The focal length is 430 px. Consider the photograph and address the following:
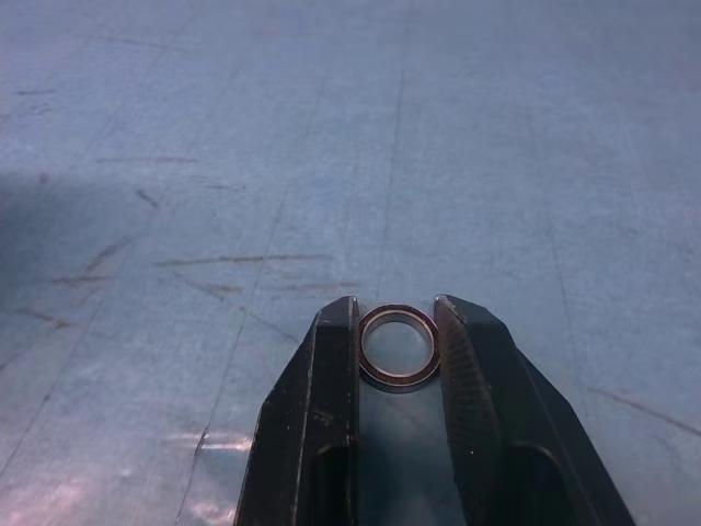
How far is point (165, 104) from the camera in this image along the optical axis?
16.7 centimetres

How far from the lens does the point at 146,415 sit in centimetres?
9.3

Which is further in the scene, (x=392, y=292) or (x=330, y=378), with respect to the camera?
(x=392, y=292)

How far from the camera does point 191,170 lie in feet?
0.469

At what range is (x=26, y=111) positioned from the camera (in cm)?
16.5

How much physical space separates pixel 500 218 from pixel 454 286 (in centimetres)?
3.0

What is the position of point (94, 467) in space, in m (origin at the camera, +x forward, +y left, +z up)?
(0.087, 0.051, -0.042)

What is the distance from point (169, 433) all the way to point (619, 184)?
0.487 ft

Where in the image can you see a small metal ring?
[399,381]

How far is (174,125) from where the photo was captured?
158mm

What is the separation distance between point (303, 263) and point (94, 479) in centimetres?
6.7

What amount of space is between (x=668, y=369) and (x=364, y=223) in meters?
0.084

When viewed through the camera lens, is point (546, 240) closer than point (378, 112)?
Yes

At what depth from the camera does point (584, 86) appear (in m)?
0.173

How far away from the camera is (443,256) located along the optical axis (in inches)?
4.74

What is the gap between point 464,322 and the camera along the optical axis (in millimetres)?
82

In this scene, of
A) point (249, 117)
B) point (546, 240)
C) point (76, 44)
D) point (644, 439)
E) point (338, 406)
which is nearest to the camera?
point (338, 406)

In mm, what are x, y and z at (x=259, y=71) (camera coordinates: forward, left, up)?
(181, 37, 81)
